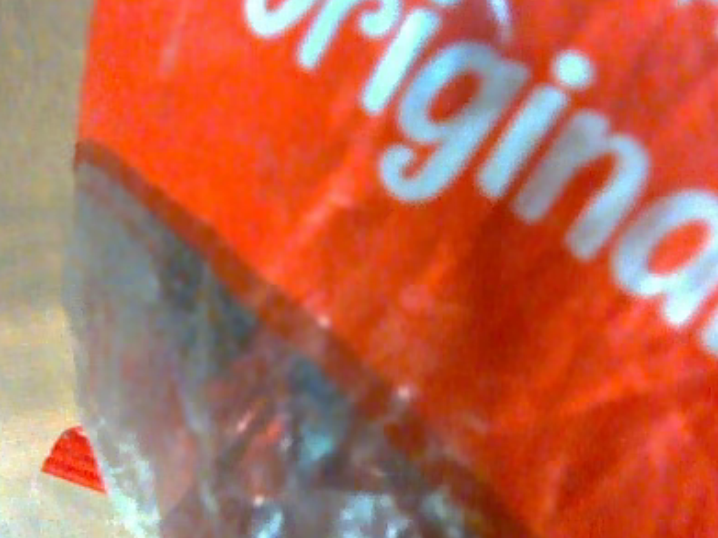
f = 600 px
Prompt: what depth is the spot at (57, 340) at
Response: The camera is 28.8 cm from the spot at (57, 340).

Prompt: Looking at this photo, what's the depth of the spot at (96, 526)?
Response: 29.6 cm from the camera.

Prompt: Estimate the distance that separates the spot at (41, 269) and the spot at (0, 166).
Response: About 5.0 cm apart.

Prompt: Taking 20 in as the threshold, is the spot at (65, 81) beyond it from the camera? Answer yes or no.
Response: No

